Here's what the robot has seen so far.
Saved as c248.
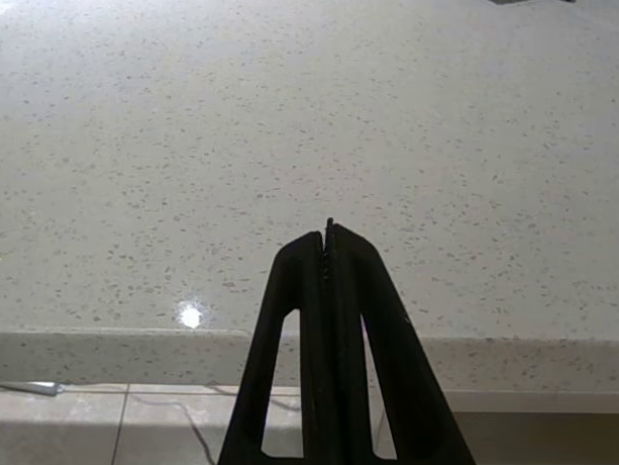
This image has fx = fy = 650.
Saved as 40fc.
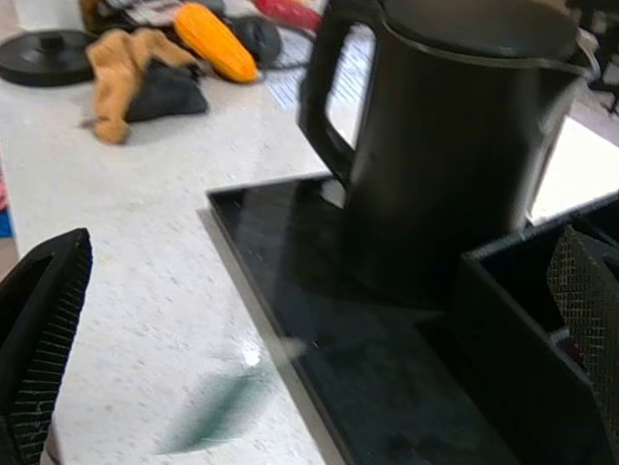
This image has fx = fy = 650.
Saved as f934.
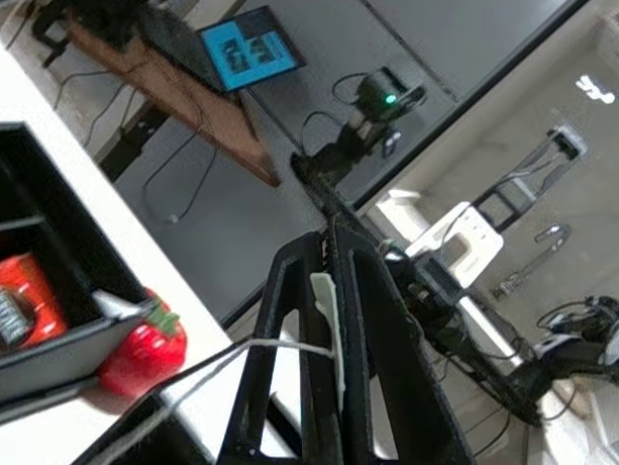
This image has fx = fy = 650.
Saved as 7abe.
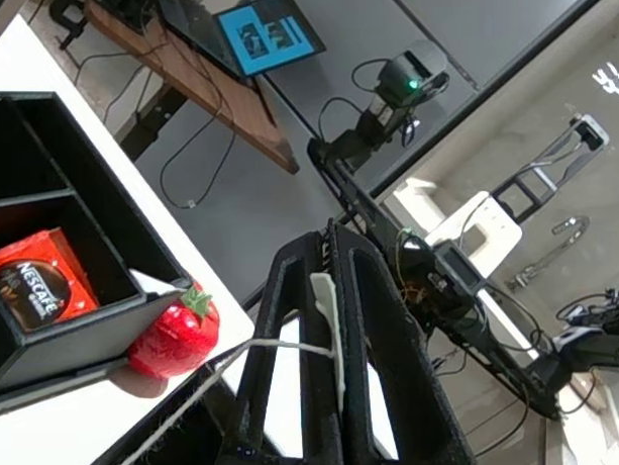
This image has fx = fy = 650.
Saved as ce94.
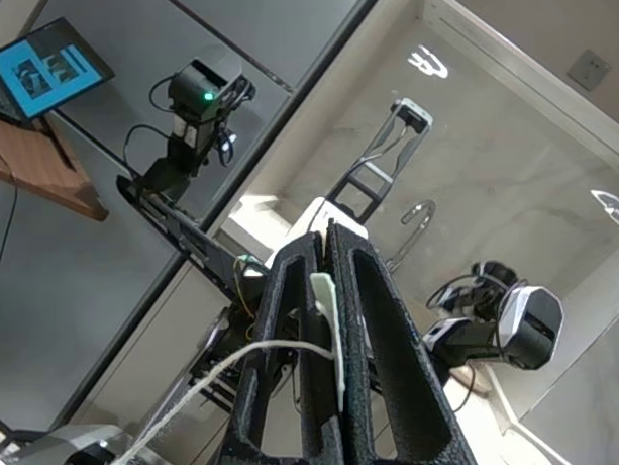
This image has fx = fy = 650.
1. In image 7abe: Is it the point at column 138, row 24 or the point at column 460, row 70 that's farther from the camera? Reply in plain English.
Given the point at column 138, row 24 and the point at column 460, row 70, the farther one from the lens is the point at column 460, row 70.
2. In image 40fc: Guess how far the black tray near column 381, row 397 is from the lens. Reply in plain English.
The estimated depth of the black tray near column 381, row 397 from the camera is 42.7 cm.
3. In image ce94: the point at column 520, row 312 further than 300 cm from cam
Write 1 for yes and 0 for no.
0
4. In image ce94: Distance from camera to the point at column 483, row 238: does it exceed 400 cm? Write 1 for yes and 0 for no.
0
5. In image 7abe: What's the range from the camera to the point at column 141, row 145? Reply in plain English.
In camera coordinates, the point at column 141, row 145 has a depth of 152.2 cm.
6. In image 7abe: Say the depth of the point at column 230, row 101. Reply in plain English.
Looking through the camera, the point at column 230, row 101 is about 135.9 cm away.
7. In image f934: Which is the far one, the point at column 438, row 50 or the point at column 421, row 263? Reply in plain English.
Checking the point at column 438, row 50 against the point at column 421, row 263, the farther from the camera turns out to be the point at column 438, row 50.
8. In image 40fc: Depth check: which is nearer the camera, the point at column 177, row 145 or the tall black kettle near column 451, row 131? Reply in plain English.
The nearer to the camera, of the point at column 177, row 145 and the tall black kettle near column 451, row 131, is the tall black kettle near column 451, row 131.
